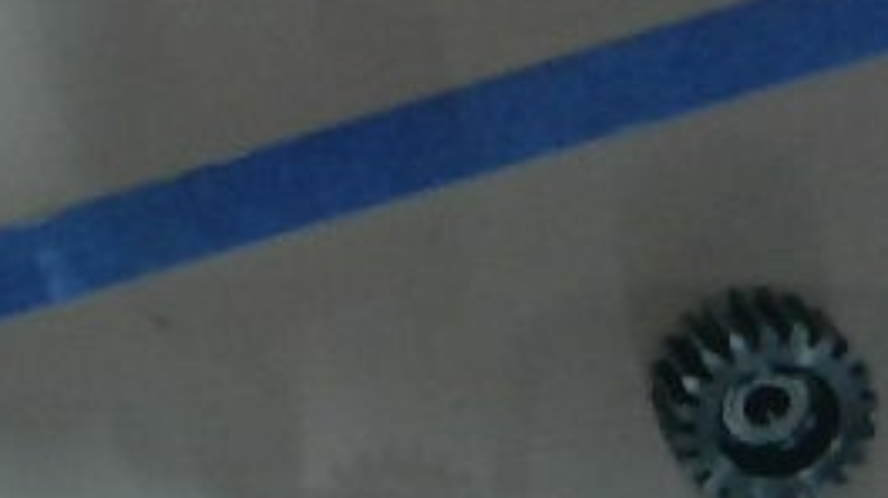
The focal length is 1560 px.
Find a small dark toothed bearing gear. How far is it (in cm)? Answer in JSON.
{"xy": [765, 395], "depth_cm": 16.7}
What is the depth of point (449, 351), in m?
0.17
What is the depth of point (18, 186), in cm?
16.5
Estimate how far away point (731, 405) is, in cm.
16.6
